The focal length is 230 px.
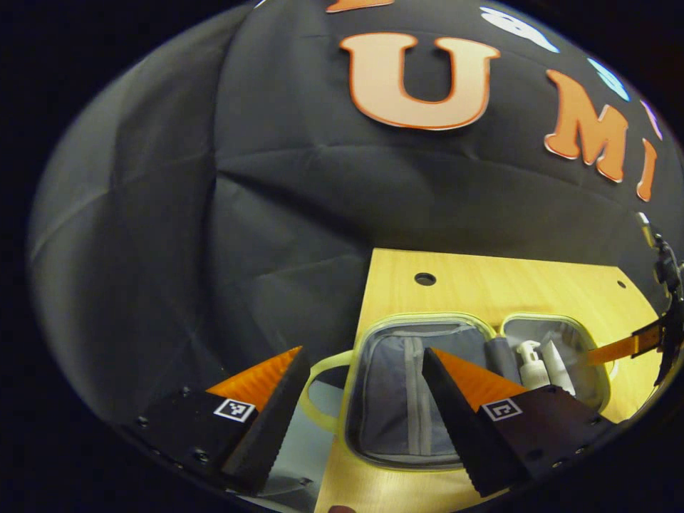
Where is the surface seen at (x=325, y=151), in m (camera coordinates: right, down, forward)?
(-0.042, -0.273, 0.472)

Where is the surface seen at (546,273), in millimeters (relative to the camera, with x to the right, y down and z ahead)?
(631, 56, 493)

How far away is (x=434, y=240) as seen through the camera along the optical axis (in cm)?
61.2

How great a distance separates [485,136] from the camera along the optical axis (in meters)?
0.360

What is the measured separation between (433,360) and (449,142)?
19.36 inches

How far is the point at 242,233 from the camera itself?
0.594m

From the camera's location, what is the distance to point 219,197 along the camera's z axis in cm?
54.8

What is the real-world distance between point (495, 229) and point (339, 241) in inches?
17.51

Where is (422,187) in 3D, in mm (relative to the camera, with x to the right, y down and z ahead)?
(192, -191, 502)

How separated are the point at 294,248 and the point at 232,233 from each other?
188 millimetres

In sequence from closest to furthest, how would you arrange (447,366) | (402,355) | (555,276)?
(447,366), (402,355), (555,276)

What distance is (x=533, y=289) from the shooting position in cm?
44.4

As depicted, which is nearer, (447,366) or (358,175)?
(447,366)

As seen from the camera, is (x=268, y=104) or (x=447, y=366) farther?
(x=268, y=104)

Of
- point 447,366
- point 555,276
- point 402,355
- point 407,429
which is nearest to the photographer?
point 447,366

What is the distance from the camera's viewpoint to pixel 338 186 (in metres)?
0.533

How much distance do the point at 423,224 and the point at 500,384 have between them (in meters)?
0.545

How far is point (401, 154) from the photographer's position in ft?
1.480

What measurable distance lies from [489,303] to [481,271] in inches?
5.40

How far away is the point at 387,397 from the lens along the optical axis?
0.245m

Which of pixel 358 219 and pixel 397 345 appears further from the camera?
pixel 358 219

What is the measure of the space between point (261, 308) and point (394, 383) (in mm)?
520

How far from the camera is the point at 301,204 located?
0.578m
